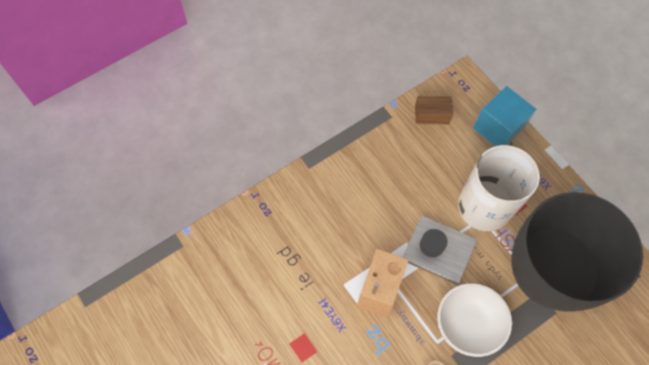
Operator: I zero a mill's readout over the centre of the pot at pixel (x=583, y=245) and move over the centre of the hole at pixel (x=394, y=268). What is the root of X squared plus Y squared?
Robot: roughly 24.0 cm
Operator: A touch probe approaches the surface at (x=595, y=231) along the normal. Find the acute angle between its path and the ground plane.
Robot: roughly 12°
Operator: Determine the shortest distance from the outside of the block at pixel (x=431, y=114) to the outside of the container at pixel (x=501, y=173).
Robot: roughly 10.5 cm
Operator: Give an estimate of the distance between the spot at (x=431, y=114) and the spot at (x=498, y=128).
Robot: roughly 10.2 cm
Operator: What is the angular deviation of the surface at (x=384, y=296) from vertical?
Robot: roughly 89°
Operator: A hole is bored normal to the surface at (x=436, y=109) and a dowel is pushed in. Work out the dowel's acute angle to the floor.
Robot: roughly 90°
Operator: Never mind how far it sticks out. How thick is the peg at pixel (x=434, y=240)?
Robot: roughly 3.7 cm
